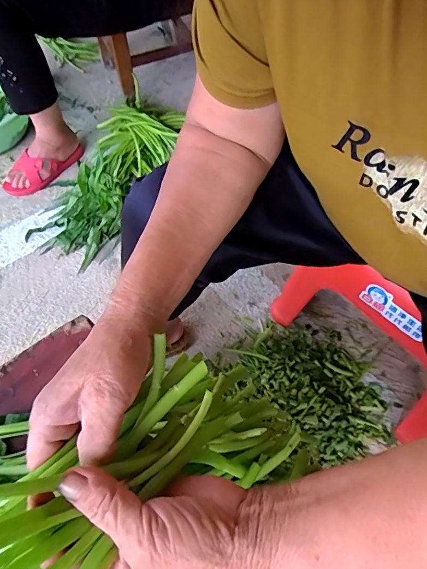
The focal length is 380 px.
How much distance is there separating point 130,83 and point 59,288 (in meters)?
0.682

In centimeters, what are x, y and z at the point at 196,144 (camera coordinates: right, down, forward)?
(-1.5, -12.2, 33.3)

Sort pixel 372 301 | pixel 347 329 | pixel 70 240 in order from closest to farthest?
pixel 372 301
pixel 347 329
pixel 70 240

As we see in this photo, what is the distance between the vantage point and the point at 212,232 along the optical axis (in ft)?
1.052

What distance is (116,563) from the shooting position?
0.673 ft

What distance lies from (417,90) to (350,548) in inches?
9.38

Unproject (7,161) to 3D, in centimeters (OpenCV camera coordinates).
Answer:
(-60.8, -36.4, 112.5)

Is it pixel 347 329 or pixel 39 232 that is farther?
pixel 39 232

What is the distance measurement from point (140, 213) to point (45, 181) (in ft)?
2.523

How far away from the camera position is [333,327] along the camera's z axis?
2.635ft

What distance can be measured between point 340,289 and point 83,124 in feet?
3.376

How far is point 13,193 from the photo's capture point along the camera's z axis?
1.035 m

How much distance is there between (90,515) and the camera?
20.1 cm

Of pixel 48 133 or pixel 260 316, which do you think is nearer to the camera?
pixel 260 316

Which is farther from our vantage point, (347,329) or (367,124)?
(347,329)

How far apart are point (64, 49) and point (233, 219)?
145.7 centimetres

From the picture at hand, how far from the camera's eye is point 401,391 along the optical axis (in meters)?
0.735

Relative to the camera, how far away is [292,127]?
11.41 inches

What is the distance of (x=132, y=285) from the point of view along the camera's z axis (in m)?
0.271

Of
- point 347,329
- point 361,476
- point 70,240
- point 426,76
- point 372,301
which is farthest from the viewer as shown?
point 70,240

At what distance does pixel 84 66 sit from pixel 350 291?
133.7 cm

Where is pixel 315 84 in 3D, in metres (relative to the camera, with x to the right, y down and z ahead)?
(0.065, -0.128, 0.244)

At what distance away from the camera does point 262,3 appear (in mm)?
229
